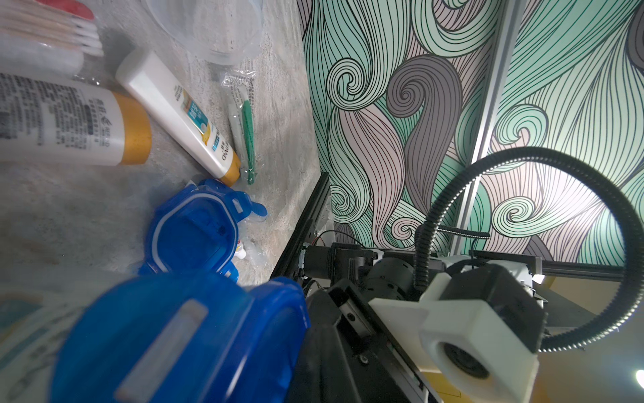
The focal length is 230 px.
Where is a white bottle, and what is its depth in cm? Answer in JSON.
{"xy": [144, 74], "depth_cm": 14.4}
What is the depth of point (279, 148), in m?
0.370
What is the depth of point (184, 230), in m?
0.189
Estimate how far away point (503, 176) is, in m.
0.609
